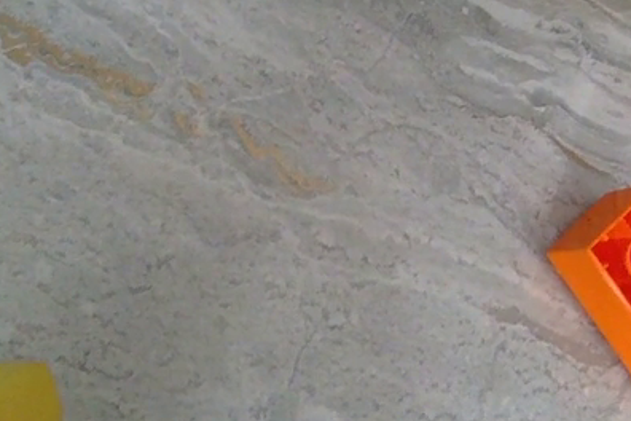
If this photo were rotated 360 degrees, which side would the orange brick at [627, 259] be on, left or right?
right
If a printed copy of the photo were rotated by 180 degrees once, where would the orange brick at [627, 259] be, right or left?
left
